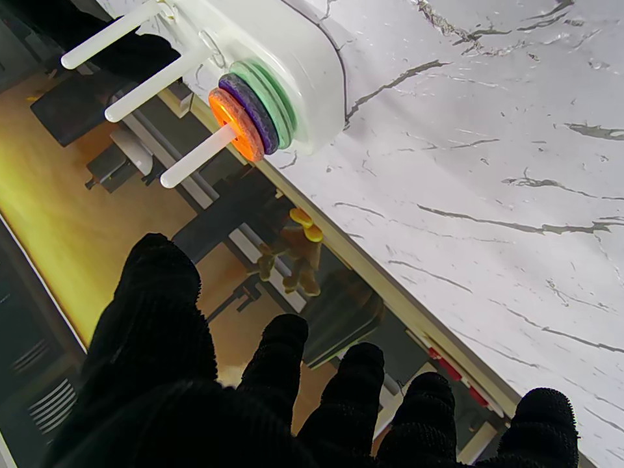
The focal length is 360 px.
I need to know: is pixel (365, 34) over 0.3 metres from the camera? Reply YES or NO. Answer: NO
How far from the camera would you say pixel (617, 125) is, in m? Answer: about 0.108 metres
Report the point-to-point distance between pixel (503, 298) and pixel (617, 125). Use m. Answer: about 0.156 metres
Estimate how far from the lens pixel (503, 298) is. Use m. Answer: about 0.237 metres
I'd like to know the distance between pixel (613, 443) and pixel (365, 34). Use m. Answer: about 0.329 metres
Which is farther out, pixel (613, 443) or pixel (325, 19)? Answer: pixel (613, 443)
